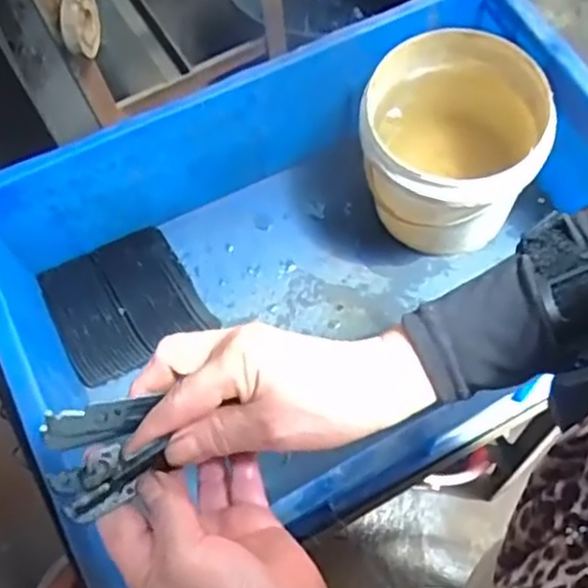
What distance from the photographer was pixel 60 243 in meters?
0.675

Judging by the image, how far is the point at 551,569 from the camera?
24.1 centimetres

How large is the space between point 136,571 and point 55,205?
0.364m

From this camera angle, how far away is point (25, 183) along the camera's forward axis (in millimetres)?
599

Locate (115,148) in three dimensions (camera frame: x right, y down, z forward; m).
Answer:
(-0.146, -0.119, 0.609)

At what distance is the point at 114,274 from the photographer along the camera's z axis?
695 millimetres

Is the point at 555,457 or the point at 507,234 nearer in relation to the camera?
the point at 555,457

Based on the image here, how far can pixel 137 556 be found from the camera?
0.353 m

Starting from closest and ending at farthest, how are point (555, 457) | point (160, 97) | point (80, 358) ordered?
1. point (555, 457)
2. point (80, 358)
3. point (160, 97)

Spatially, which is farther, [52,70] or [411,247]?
[52,70]

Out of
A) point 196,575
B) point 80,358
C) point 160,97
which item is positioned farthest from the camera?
point 160,97

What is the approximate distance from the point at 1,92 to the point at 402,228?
864 mm

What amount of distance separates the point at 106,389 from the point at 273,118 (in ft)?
0.942

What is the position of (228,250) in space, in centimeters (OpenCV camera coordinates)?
(-6.3, -4.2, 71.6)

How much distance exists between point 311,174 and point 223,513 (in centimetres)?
42.0

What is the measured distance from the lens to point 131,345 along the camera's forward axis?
0.670 m

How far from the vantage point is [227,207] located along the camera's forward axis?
721 millimetres

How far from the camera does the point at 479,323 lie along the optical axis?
13.80 inches

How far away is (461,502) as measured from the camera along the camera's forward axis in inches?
47.62

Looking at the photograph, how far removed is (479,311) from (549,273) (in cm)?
3.8

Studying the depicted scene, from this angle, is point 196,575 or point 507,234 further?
point 507,234

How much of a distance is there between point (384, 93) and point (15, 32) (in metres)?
1.198

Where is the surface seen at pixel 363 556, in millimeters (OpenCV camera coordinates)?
(116, 436, 1192)
